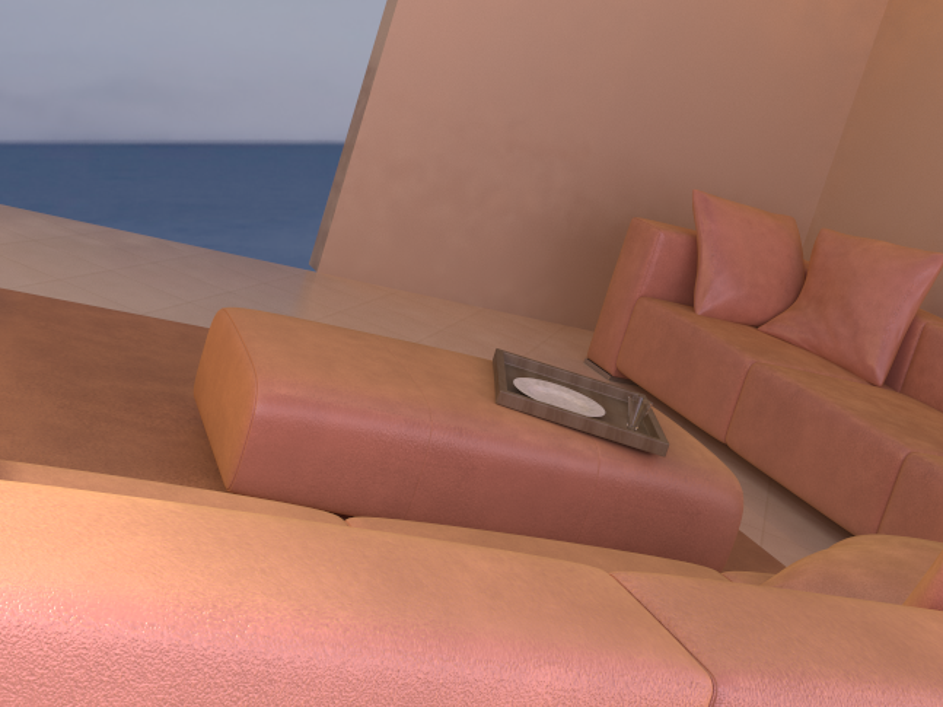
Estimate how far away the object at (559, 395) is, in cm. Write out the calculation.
Edges: (513, 381), (605, 411)
Actual size ~ 24.7 cm
Apparent size = sqrt((605 - 513)**2 + (411 - 381)**2) = 97 px
Focal length ~ 1290 px
Depth = focal length * actual size / apparent size = 1290 * 24.7 / 97 = 328.5 cm
